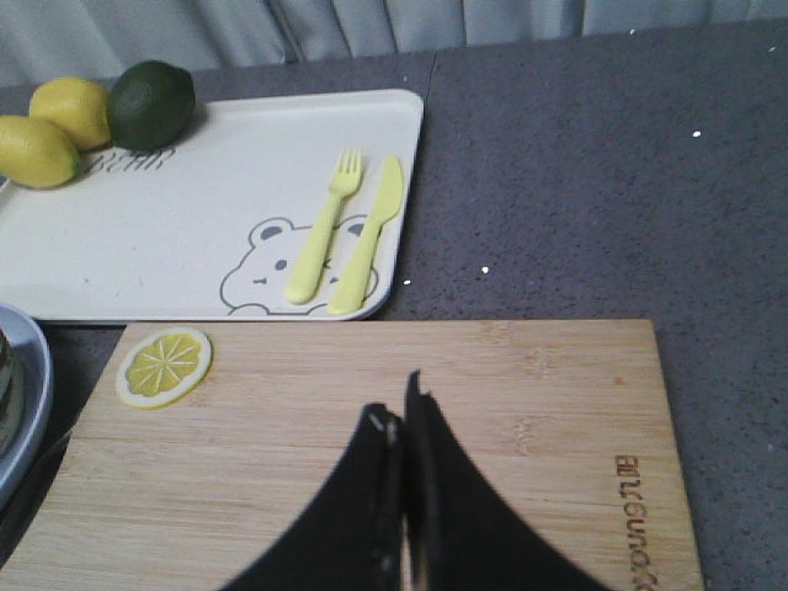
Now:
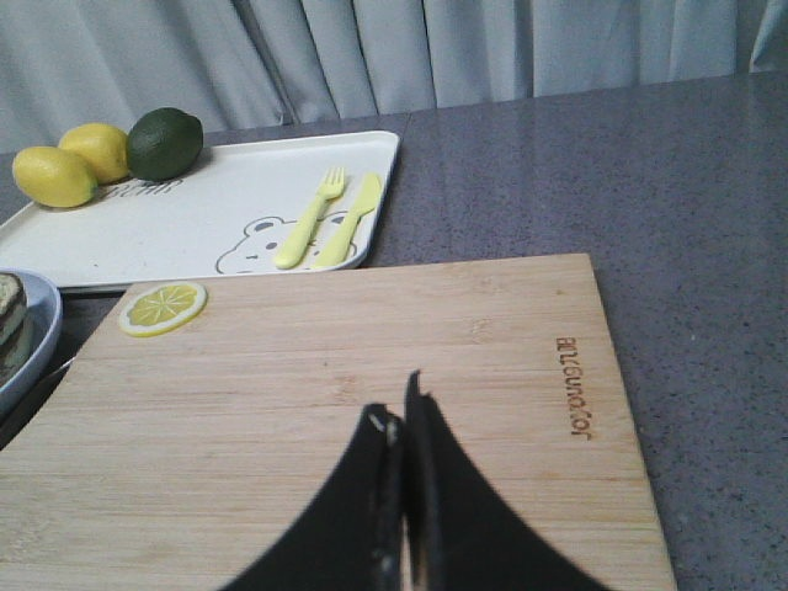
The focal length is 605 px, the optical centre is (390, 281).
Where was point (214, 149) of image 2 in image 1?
[209, 107]
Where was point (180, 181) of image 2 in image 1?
[172, 151]
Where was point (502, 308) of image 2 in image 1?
[551, 402]
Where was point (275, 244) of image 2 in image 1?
[285, 262]
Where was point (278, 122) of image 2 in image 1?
[281, 59]
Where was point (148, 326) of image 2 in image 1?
[149, 397]
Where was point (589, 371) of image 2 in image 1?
[653, 511]
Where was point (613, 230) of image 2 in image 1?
[678, 268]
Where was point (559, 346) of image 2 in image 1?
[619, 469]
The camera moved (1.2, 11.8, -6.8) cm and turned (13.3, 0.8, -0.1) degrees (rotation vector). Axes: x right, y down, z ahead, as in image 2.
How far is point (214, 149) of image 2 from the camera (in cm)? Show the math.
In image 1: (209, 107)
Lens distortion: small
Corrected for the turn = (209, 107) rotated by (-13.3, -0.8, 0.1) degrees = (207, 251)
Shift in y = 251 - 149 = 102 px
Pixels from centre = 251 - 281 = -30 px
Depth = (focal length * move down - pixels from centre * move ahead) / shift = (605 * 11.8 - (-30) * (-6.8)) / 102 = (7139 - 204) / 102 = 6935 / 102 = 68.0 cm
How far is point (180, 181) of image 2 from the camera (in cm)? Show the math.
In image 1: (172, 151)
Lens distortion: small
Corrected for the turn = (172, 151) rotated by (-13.3, -0.8, 0.1) degrees = (167, 293)
Shift in y = 293 - 181 = 112 px
Pixels from centre = 293 - 281 = 12 px
Depth = (focal length * move down - pixels from centre * move ahead) / shift = (605 * 11.8 - 12 * (-6.8)) / 112 = (7139 - (-81.6)) / 112 = 7220.6 / 112 = 64.5 cm
